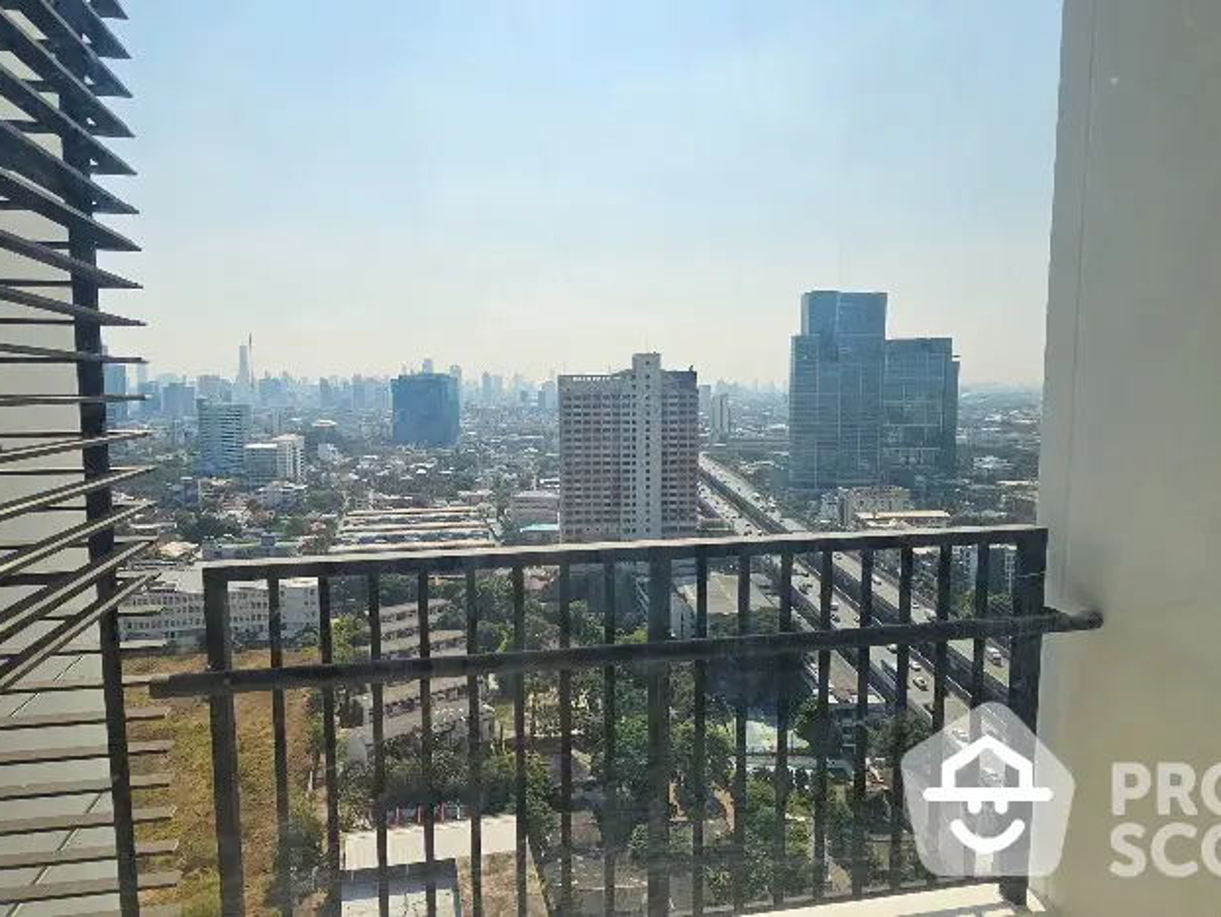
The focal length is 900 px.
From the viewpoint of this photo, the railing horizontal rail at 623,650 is 1.86 m away.
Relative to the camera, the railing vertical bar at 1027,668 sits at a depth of 2.18 m.
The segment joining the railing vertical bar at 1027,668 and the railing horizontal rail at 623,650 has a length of 1.06 m.
